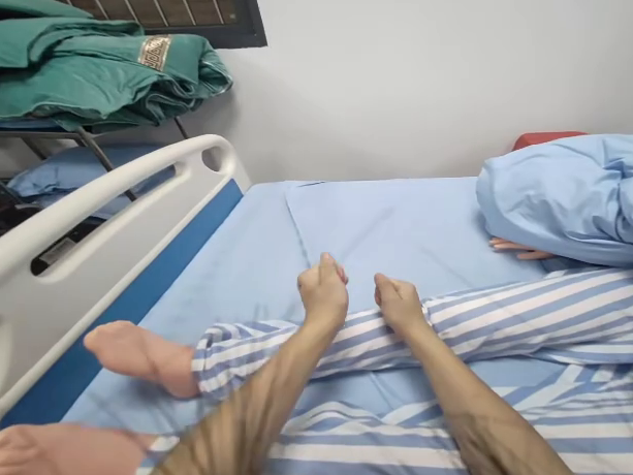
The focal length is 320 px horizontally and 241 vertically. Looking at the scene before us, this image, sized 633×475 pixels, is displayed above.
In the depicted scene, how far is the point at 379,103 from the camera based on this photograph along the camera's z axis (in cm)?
116.2

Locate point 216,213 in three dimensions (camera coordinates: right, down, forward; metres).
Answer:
(-0.248, -0.086, 0.874)

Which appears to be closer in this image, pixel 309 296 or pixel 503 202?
pixel 309 296

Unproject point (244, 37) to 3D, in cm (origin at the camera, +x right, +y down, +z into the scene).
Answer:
(-25.2, -91.6, 106.4)

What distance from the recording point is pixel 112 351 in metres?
0.45

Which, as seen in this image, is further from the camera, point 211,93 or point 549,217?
point 211,93

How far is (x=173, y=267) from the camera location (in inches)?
29.12

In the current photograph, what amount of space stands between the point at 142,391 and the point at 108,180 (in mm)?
418

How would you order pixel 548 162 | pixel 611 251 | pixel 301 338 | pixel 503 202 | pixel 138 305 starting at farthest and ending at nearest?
1. pixel 138 305
2. pixel 503 202
3. pixel 548 162
4. pixel 611 251
5. pixel 301 338

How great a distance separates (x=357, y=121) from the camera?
119.0cm

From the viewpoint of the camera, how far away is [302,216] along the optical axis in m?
0.85

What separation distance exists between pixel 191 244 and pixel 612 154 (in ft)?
2.88

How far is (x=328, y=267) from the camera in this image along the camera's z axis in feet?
1.35

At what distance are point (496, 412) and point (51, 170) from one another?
166.1cm

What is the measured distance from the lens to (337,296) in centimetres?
38.1

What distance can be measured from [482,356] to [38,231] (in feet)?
2.10

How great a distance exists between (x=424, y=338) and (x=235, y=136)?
4.643 feet

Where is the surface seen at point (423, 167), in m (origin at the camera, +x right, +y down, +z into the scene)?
(0.424, -0.363, 1.192)

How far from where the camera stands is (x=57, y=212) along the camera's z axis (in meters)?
0.51

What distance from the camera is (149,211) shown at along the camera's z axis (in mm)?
641

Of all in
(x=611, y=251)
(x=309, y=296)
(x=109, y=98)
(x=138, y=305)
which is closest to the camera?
(x=309, y=296)

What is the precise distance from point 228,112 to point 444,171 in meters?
1.00
